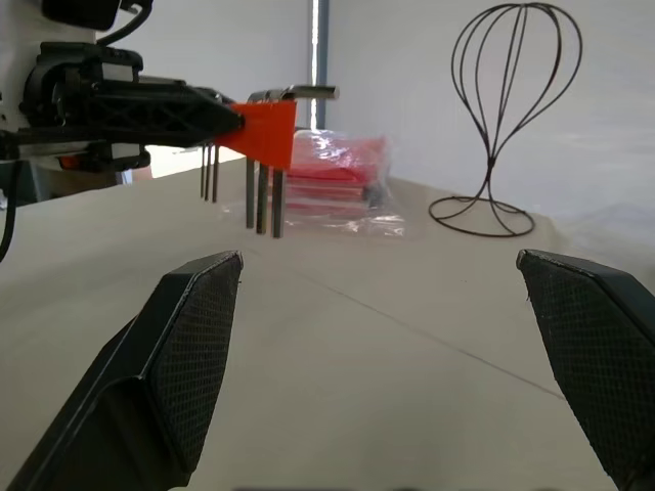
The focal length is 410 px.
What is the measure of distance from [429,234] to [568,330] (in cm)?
43.5

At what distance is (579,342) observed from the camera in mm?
76

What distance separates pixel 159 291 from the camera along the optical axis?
2.96 inches

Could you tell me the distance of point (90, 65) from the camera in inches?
7.09

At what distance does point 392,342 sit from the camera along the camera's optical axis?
326 mm

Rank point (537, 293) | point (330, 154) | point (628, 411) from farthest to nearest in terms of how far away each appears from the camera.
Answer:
1. point (330, 154)
2. point (537, 293)
3. point (628, 411)

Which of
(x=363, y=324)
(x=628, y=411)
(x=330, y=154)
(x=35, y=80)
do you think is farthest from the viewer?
(x=330, y=154)

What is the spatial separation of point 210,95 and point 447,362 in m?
0.245

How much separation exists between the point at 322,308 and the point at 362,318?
0.122 feet

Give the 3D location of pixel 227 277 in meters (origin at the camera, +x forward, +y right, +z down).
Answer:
(0.090, -0.021, 0.007)

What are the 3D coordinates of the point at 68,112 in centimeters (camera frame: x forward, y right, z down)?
(17.3, -11.0, -5.7)

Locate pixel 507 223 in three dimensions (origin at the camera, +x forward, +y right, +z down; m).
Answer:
(0.559, 0.256, -0.029)

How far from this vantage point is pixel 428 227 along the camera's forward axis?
0.525 m

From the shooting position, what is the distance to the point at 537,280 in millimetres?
94

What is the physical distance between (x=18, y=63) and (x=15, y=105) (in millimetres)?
18

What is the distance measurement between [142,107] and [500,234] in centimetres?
46.6

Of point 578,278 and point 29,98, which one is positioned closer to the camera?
point 578,278

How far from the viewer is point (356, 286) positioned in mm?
397

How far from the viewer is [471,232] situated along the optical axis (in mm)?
515

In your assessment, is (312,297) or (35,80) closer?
(35,80)

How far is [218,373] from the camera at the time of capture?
0.082 meters

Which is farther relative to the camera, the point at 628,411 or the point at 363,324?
the point at 363,324
